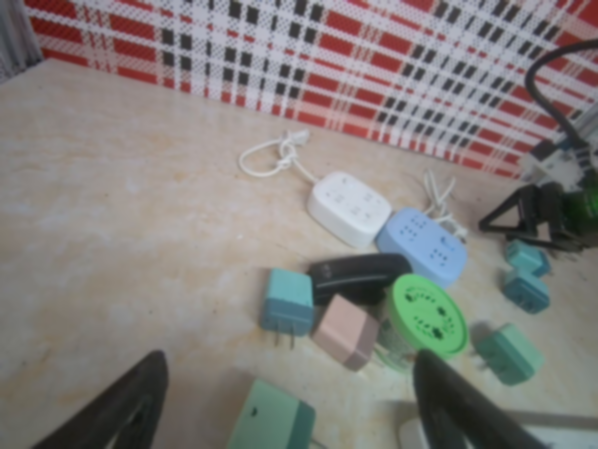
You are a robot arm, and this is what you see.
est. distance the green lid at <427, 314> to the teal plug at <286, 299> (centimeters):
11.8
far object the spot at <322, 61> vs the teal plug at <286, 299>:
spot at <322, 61>
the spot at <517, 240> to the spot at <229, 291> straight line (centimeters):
45.1
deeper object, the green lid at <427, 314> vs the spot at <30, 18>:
spot at <30, 18>
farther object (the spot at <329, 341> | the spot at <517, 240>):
spot at <517, 240>
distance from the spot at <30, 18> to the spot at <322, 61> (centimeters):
50.0
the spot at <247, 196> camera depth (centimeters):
32.1
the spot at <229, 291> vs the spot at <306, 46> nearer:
spot at <229, 291>
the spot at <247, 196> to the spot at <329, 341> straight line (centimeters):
19.0
